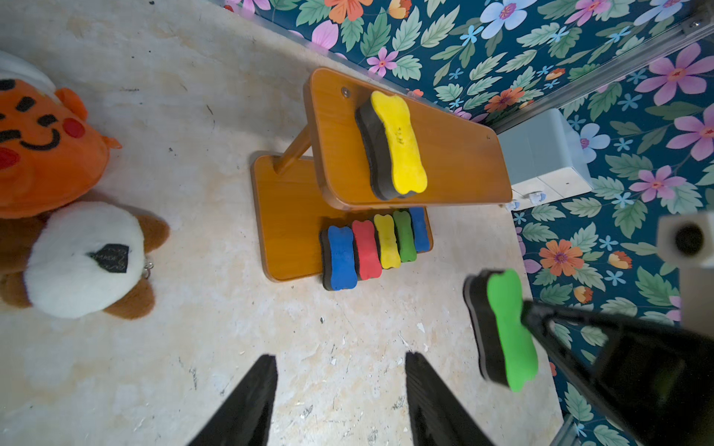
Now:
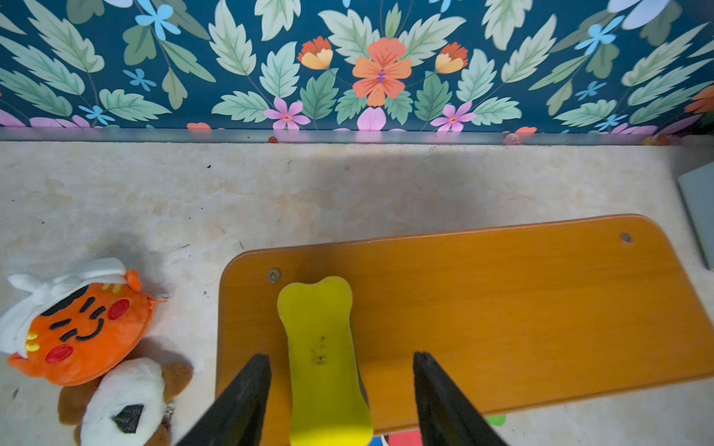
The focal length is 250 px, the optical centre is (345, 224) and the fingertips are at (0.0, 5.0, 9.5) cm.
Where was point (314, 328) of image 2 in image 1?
[395, 121]
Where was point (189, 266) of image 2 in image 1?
[142, 115]
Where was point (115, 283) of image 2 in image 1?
[51, 96]
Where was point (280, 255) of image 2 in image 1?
[348, 80]
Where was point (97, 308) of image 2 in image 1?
[44, 115]
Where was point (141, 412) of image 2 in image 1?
[127, 253]
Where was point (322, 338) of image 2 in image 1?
[399, 128]
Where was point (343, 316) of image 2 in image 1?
[407, 120]
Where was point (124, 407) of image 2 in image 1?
[105, 245]
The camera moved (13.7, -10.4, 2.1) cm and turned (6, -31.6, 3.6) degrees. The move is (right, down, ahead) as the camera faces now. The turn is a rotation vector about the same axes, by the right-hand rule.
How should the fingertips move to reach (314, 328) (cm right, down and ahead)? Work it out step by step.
Match in image 1: (395, 121)
Lens distortion: small
Without the rotation = (395, 121) rotated by (-6, 31.6, -3.6) degrees = (561, 115)
Shift in x = 561 − 314 = 247 px
Pixels from centre = 561 − 345 = 216 px
Depth = (focal length × move right − pixels from centre × move ahead) ÷ shift = (250 × 13.7 − 216 × 2.1) ÷ 247 = (3425 − 453.6) ÷ 247 = 2971.4 ÷ 247 = 12.0 cm
Right of the camera ≈ -1.5 cm
Down from the camera ≈ 4.7 cm
Offset = (right, down, depth) − fingertips = (-1.5, 4.7, 12.0) − (0.0, 5.0, 9.5) = (-1.5, -0.3, 2.5) cm
Would the fingertips close on that exact spot? no
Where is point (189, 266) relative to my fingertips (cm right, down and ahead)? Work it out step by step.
Match in image 1: (142, 115)
Lens distortion: small
Without the rotation = (142, 115) rotated by (-6, 31.6, -3.6) degrees = (311, 171)
Shift in x = 311 − 189 = 122 px
Pixels from centre = 311 − 345 = -34 px
Depth = (focal length × move right − pixels from centre × move ahead) ÷ shift = (250 × 13.7 − (-34) × 2.1) ÷ 122 = (3425 − (-71.4)) ÷ 122 = 3496.4 ÷ 122 = 28.7 cm
Right of the camera ≈ -18.0 cm
Down from the camera ≈ 4.5 cm
Offset = (right, down, depth) − fingertips = (-18.0, 4.5, 28.7) − (0.0, 5.0, 9.5) = (-18.0, -0.5, 19.2) cm
Would the fingertips close on that exact spot? no
